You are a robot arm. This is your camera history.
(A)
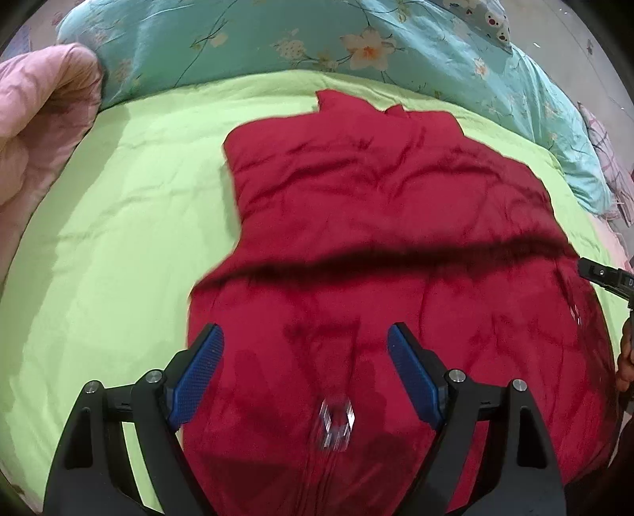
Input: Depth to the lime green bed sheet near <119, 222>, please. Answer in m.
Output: 0.216 meters.
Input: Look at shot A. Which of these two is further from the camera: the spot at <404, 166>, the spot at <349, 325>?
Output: The spot at <404, 166>.
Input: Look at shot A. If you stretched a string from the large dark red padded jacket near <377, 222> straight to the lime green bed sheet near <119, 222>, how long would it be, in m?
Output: 0.264 meters.
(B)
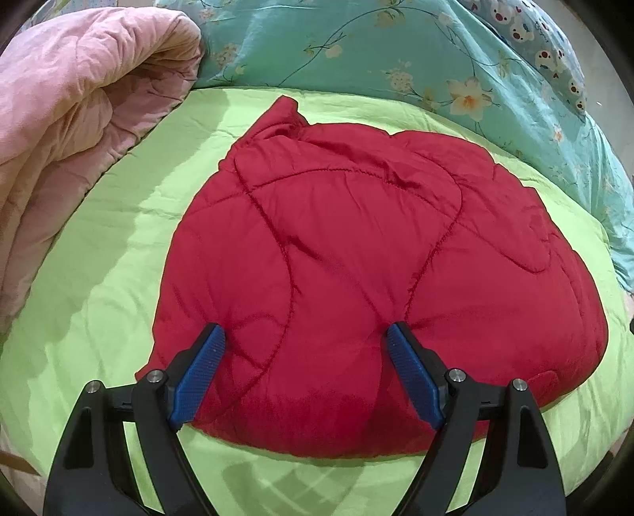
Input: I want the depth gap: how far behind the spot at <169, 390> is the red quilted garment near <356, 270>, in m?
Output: 0.059 meters.
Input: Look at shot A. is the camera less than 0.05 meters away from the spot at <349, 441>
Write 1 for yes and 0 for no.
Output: 0
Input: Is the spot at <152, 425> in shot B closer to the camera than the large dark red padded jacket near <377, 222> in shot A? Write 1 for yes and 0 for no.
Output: 1
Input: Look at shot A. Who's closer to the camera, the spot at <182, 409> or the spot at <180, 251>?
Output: The spot at <182, 409>.
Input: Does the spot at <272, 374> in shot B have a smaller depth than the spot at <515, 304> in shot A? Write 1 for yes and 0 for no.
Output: 1
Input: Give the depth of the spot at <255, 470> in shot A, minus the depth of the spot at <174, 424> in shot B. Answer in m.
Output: 0.036 meters.
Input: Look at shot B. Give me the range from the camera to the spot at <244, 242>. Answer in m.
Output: 0.132 meters.
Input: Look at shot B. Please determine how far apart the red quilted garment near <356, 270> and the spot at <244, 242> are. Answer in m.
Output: 0.062 meters.
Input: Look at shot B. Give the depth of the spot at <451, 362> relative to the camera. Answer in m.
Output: 0.103 meters.
